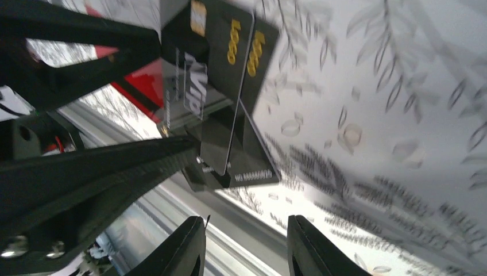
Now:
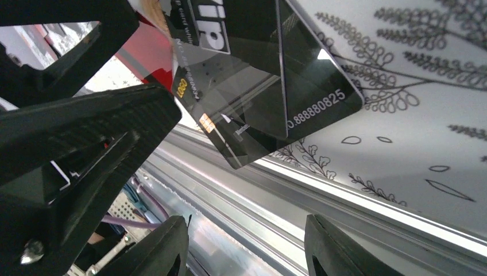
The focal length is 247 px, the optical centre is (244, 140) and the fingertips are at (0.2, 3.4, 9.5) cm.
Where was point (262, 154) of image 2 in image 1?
[217, 187]
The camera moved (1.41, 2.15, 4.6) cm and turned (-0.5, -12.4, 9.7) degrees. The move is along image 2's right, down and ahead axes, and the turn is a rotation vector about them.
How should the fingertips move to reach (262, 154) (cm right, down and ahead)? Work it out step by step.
Match in image 1: (217, 187)
Lens distortion: small
With the camera's turn undone = (217, 187) rotated by (0.5, 12.4, -9.7) degrees = (279, 184)
Shift in y = 184 - 154 = 30 px
Pixels from centre = 184 - 140 = 44 px
Depth = (focal length × move down - pixels from centre × move ahead) / shift = (247 × 2.15 - 44 × 4.6) / 30 = (531.05 - 202.4) / 30 = 328.65 / 30 = 11.0 cm
Right of the camera = (x - centre x) × depth / focal length = (262 - 244) × 11.0 / 247 = 0.8 cm
Down from the camera = (y - centre y) × depth / focal length = (154 - 140) × 11.0 / 247 = 0.6 cm
From the fingertips = (right, down, depth) - fingertips = (0.8, 0.6, 11.0) - (0.2, 3.4, 9.5) = (0.6, -2.8, 1.5) cm
Would closing now pinch that exact spot? no
